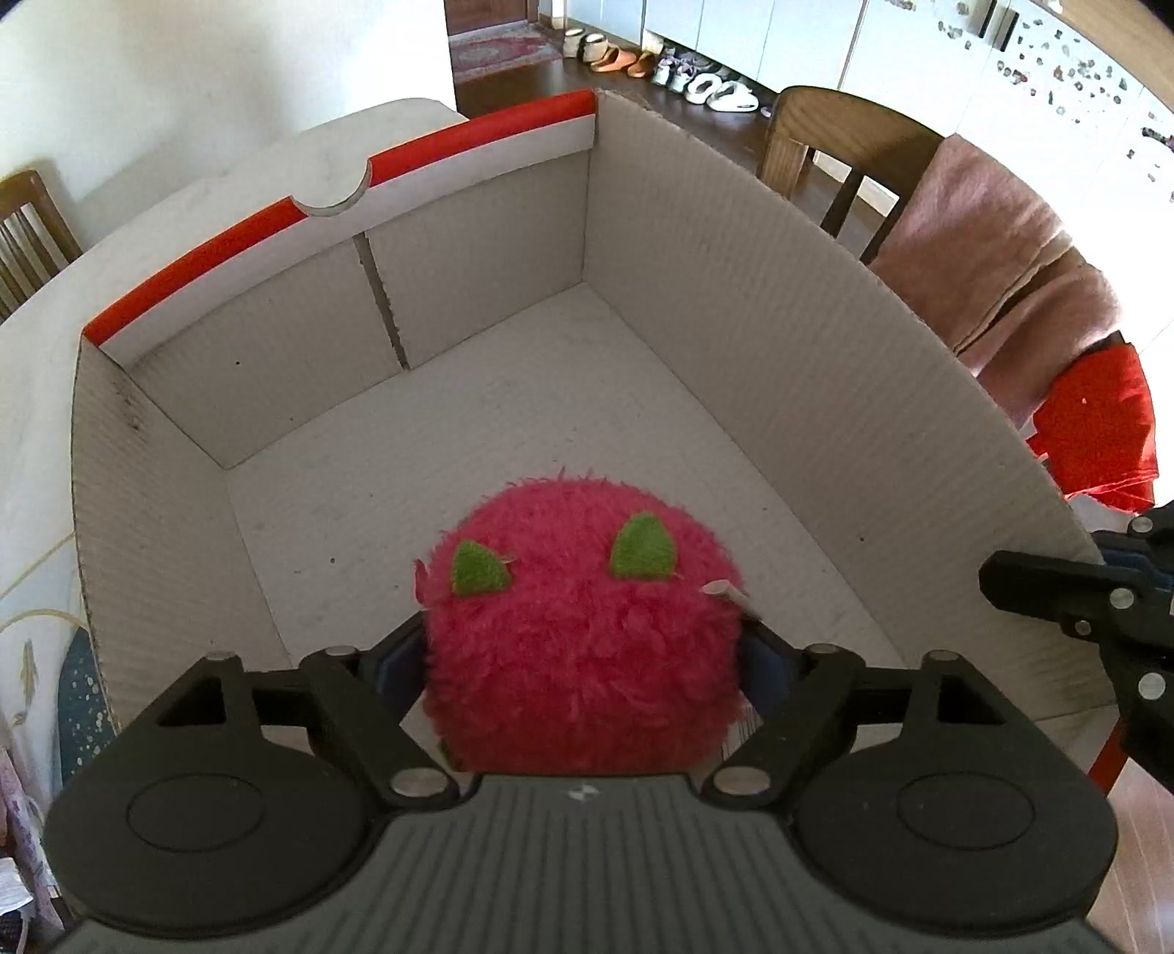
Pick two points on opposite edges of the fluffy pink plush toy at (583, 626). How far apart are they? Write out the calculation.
True size ≈ 7.3 cm
Opposite edges: (425, 626), (740, 626)
Apparent size = 740 - 425 = 315 px
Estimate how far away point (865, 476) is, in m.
0.16
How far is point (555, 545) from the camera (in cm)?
12.3
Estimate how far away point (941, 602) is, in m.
0.15
